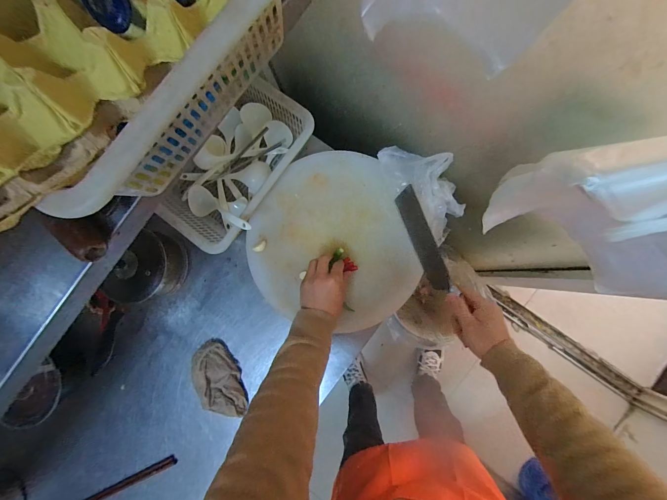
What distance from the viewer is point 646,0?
0.660 feet

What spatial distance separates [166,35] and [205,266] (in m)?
0.55

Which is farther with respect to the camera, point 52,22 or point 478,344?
point 478,344

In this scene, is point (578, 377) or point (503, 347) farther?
point (578, 377)

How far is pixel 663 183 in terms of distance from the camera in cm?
22.2

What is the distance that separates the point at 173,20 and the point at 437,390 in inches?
52.64

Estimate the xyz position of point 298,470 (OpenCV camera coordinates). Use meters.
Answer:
(-0.042, 0.267, 0.370)

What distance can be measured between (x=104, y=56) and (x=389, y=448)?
95.5cm

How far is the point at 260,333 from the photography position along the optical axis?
68.2 centimetres

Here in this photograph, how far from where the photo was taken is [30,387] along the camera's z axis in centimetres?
60.6

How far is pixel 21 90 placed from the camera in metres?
0.17

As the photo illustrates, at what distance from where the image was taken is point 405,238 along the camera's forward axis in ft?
2.00

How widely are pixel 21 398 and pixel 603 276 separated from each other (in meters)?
1.06

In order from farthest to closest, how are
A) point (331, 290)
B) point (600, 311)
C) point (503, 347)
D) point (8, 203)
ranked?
point (600, 311), point (331, 290), point (503, 347), point (8, 203)

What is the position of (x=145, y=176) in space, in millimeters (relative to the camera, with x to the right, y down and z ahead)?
(-158, -62, 256)

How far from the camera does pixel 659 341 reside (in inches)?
49.64

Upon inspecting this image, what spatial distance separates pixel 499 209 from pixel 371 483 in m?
0.64

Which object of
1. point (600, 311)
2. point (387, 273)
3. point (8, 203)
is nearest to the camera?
point (8, 203)

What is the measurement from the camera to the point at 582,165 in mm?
249

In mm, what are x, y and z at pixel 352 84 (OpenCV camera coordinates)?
(34, -294, 541)

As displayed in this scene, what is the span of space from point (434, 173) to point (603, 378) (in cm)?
141.6

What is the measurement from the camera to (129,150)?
7.96 inches

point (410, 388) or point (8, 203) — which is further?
point (410, 388)
